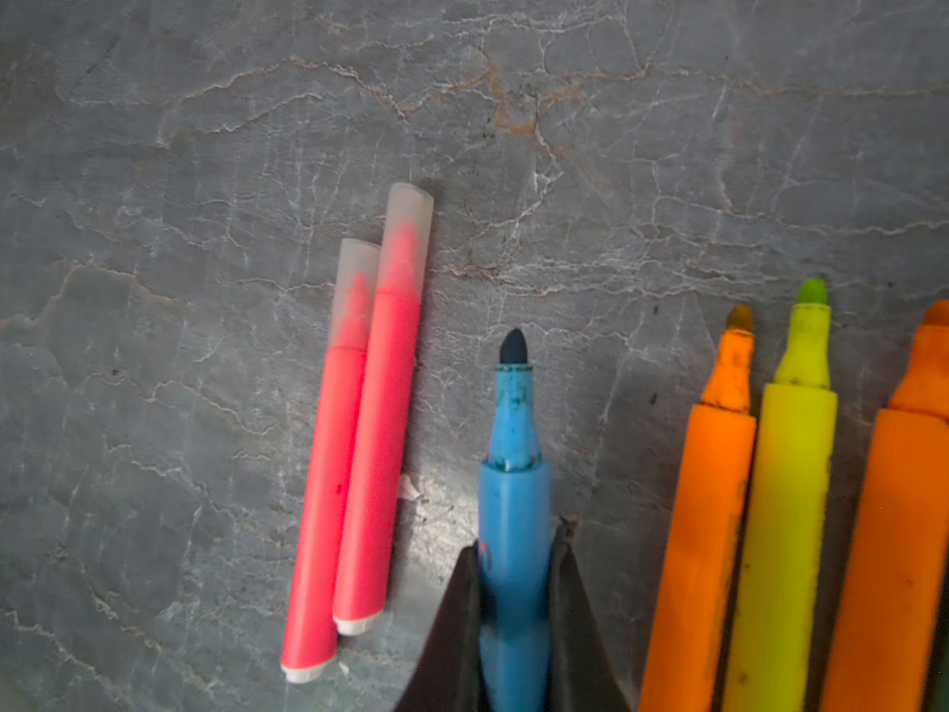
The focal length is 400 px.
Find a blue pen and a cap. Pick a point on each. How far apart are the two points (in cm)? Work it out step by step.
Blue pen: pixel (516, 527), depth ~ 7.8 cm
Cap: pixel (357, 268), depth ~ 13.5 cm
Difference across the image ~ 7.7 cm
Depth difference = 13.5 - 7.8 = 5.7 cm
Total distance = sqrt(difference across the image**2 + depth difference**2) = sqrt(7.7**2 + 5.7**2) = 9.6 cm
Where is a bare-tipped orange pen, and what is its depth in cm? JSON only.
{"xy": [678, 686], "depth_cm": 9.6}
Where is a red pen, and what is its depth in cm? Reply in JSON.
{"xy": [310, 629], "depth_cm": 12.7}
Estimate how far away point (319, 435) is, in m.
0.132
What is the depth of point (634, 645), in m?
0.110
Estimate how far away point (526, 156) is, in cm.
13.6
